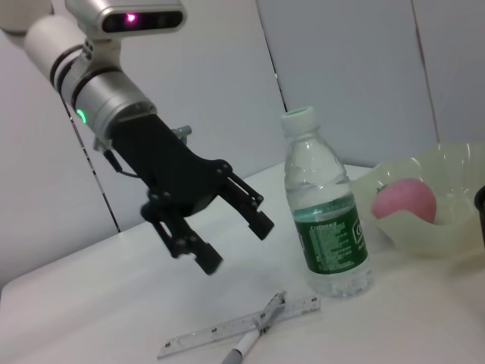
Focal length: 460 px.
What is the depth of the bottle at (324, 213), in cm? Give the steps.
Physical size ≈ 17.9 cm
Edges: (298, 109), (345, 297)
Size in pixels = √((345 − 298)² + (297 − 109)²) = 194 px
Distance = focal length × physical size / size in pixels = 460 × 17.9 / 194 = 42.4 cm
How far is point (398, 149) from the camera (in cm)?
69.6
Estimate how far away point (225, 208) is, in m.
0.795
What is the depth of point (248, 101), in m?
0.921
